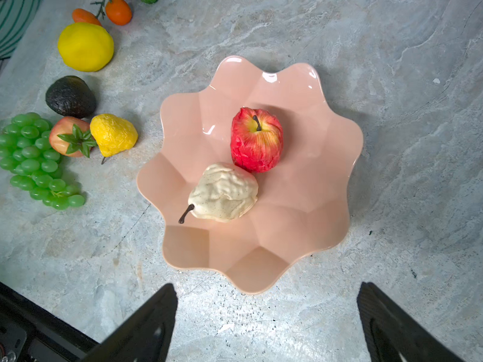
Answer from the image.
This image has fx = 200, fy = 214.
Prompt: If a short strip of tape had to go all the way around its width, which is it more likely to reach around, the salmon-pink fruit bowl located at (295, 223) or the red apple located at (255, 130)?
Response: the red apple

Prompt: Scanned at equal distance, which of the salmon-pink fruit bowl located at (295, 223) or the red apple would fill fewer pixels of a time-of-flight sensor's image?
Response: the red apple

